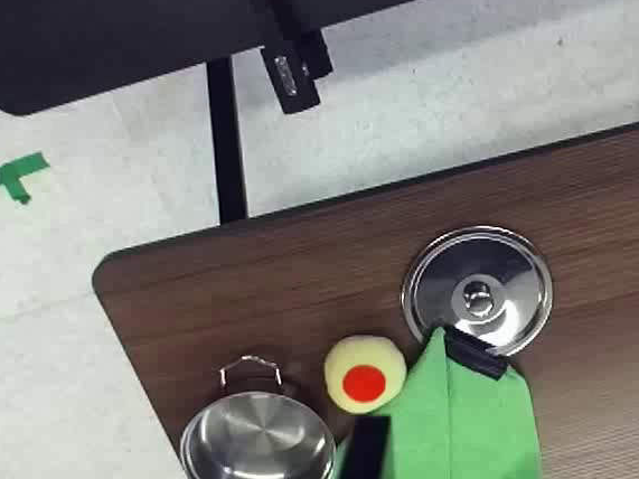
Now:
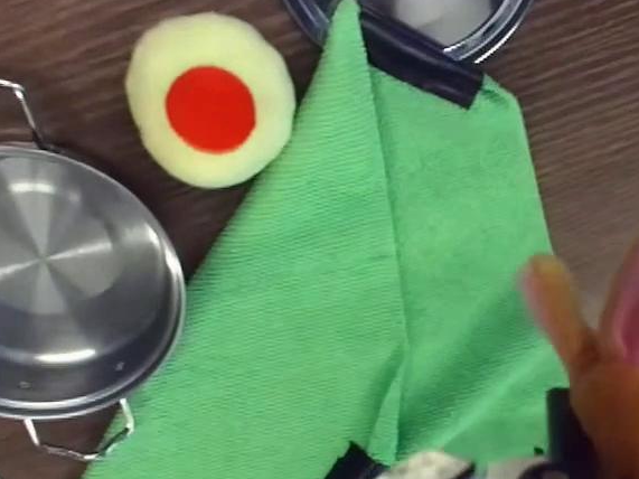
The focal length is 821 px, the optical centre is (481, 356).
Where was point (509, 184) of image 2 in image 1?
[518, 416]
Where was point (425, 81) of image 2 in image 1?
[476, 366]
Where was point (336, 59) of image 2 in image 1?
[429, 355]
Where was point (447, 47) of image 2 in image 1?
[493, 346]
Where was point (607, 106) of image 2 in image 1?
[580, 379]
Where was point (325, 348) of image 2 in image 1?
out of view
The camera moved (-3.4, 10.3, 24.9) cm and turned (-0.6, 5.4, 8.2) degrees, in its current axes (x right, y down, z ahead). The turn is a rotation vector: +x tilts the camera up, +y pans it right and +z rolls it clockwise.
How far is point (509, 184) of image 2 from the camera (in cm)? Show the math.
In image 1: (518, 416)
Lens distortion: small
Corrected for the turn = (518, 416) rotated by (0.6, -5.4, -8.2) degrees = (448, 407)
Disparity in y = 407 − 184 = 223 px
Pixels from centre = 407 − 356 = 51 px
Depth = (focal length × move down − pixels from centre × move ahead) / disparity = (821 × 10.3 − 51 × 24.9) / 223 = (8456.3 − 1269.9) / 223 = 7186.4 / 223 = 32.2 cm
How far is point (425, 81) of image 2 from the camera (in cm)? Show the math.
In image 1: (476, 366)
Lens distortion: small
Corrected for the turn = (476, 366) rotated by (0.6, -5.4, -8.2) degrees = (399, 364)
Disparity in y = 364 − 81 = 283 px
Pixels from centre = 364 − 356 = 8 px
Depth = (focal length × move down − pixels from centre × move ahead) / disparity = (821 × 10.3 − 8 × 24.9) / 283 = (8456.3 − 199.2) / 283 = 8257.1 / 283 = 29.2 cm
